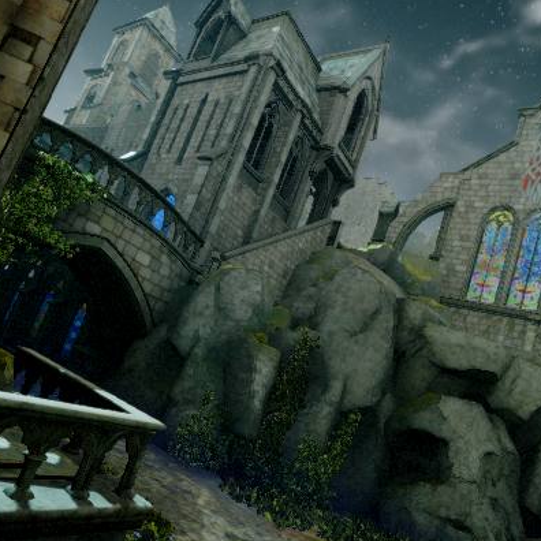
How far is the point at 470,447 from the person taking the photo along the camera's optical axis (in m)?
13.2

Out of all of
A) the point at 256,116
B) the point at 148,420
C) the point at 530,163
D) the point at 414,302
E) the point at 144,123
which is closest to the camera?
the point at 148,420

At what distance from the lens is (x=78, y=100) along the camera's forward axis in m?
42.8

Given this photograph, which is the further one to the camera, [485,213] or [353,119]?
[353,119]

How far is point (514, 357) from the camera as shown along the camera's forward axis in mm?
15057

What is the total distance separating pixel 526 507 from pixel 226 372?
9.97m

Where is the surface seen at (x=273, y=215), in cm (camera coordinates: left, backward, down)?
(-4, -2557, -319)

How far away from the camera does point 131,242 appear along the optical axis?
14.1 metres

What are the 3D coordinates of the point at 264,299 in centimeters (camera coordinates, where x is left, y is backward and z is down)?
(31, -1567, 106)

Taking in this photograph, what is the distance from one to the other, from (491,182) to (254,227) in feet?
58.2

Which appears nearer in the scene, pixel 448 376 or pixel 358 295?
pixel 448 376

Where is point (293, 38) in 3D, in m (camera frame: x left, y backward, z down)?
(-1.21, -27.94, -14.40)

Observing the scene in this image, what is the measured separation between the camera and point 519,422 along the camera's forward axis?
15.0 meters

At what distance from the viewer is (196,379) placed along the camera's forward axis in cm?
1419

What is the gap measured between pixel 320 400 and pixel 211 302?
16.2ft

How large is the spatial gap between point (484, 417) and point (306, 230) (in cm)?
1279

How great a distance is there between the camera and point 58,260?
848 inches

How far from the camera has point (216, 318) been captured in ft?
49.3

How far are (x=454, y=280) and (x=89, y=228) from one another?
2455 cm

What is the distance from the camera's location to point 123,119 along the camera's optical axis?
3556 centimetres

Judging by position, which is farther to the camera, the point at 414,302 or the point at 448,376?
the point at 414,302

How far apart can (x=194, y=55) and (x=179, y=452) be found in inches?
934

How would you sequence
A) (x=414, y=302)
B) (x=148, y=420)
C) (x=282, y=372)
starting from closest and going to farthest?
1. (x=148, y=420)
2. (x=282, y=372)
3. (x=414, y=302)
